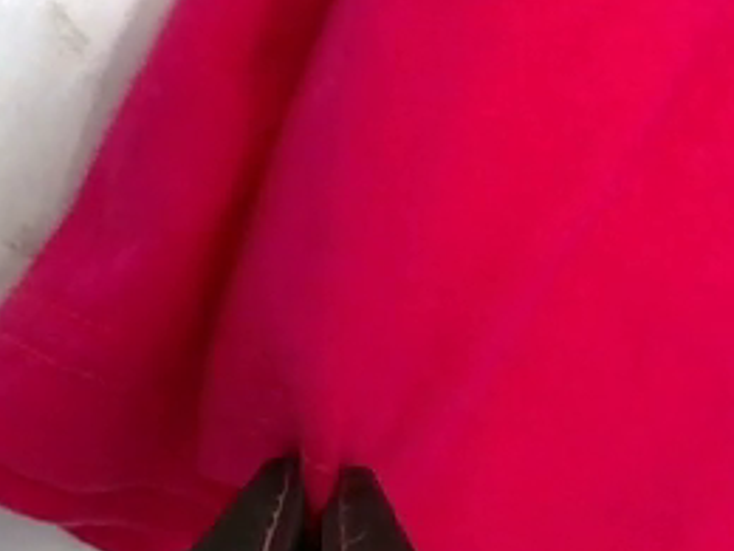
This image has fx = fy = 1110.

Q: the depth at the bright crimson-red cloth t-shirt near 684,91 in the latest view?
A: about 0.171 metres
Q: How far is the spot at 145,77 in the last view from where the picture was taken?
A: about 0.150 metres
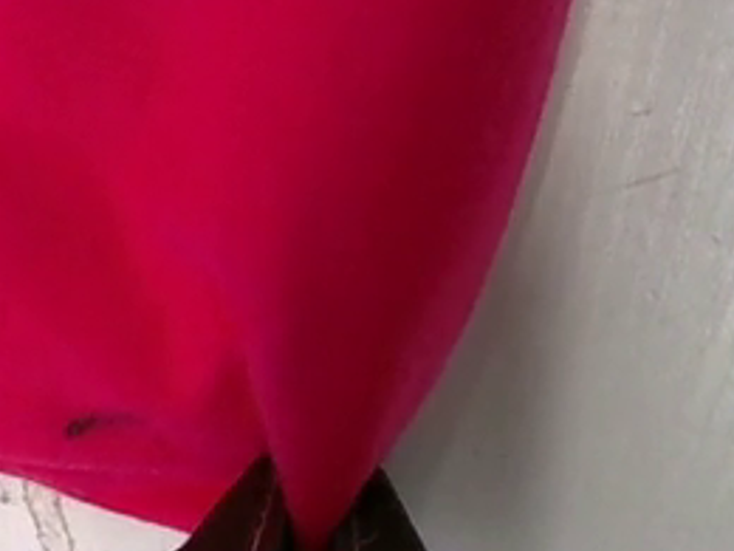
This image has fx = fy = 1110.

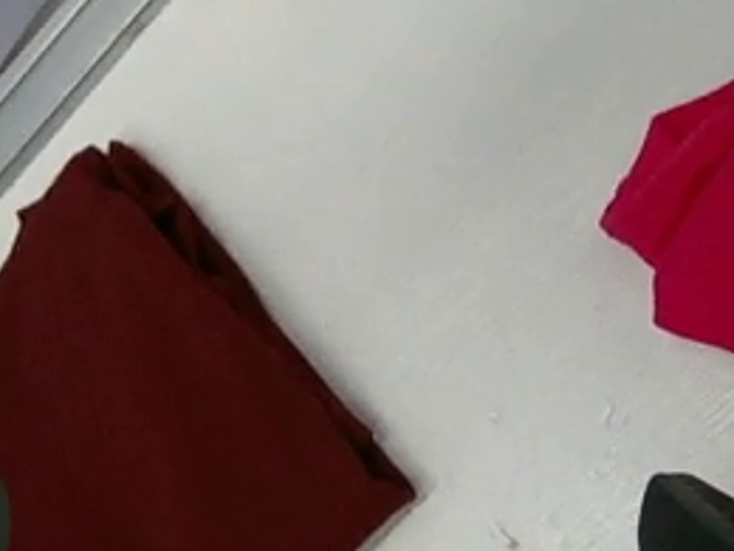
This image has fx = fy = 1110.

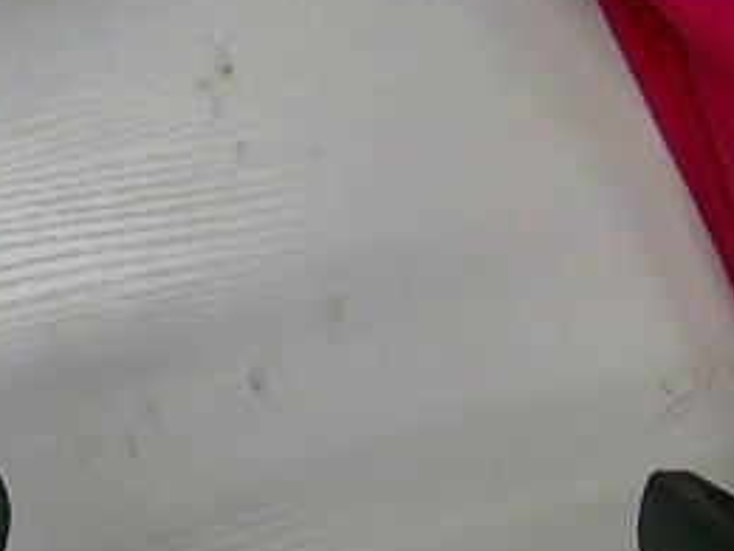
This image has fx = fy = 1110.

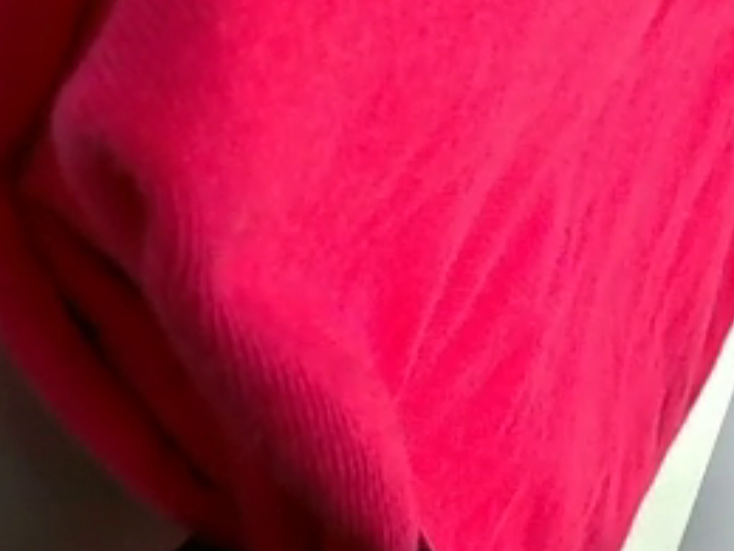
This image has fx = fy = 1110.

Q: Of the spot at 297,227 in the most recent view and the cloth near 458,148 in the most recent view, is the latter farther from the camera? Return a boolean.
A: true
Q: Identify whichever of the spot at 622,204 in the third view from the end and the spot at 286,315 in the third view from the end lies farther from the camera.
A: the spot at 286,315 in the third view from the end
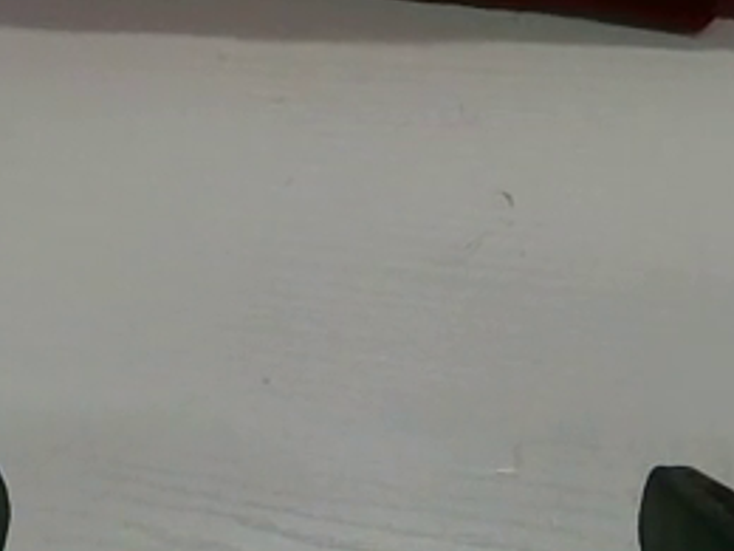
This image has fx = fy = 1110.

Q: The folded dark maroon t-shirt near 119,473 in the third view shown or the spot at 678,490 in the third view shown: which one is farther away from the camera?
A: the folded dark maroon t-shirt near 119,473 in the third view shown
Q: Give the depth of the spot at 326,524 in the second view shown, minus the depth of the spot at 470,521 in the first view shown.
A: -0.047 metres
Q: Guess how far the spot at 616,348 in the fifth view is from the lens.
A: about 0.223 metres
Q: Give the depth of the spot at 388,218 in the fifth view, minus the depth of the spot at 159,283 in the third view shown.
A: -0.334 metres
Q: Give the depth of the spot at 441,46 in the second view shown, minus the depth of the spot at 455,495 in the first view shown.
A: -0.046 metres
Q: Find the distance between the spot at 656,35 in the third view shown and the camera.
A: about 0.402 metres
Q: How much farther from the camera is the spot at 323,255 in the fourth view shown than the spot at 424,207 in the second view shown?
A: 0.174 metres
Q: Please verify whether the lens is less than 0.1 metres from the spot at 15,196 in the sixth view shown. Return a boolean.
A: false
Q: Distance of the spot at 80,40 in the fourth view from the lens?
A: about 0.293 metres
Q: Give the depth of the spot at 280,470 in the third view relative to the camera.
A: about 0.419 metres
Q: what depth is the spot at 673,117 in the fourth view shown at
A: about 0.334 metres
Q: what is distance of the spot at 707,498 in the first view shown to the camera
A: about 0.188 metres
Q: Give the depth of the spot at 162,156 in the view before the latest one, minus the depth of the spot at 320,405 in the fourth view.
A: -0.218 metres
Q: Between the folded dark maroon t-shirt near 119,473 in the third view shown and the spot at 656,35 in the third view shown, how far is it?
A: about 0.269 metres
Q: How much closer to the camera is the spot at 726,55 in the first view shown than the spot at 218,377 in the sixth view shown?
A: 0.079 metres
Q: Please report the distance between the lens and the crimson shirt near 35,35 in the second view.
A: about 0.135 metres
